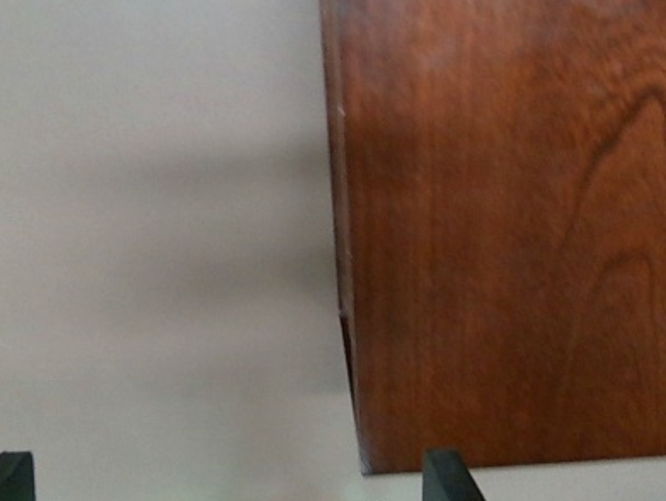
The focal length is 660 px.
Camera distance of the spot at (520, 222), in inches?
14.2 in
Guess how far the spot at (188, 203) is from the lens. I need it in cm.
56.0 cm
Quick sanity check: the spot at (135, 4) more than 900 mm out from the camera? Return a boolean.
false
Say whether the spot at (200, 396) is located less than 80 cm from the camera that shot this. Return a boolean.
true
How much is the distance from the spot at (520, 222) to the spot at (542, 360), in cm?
8.8 cm
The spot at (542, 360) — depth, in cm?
39.5 cm
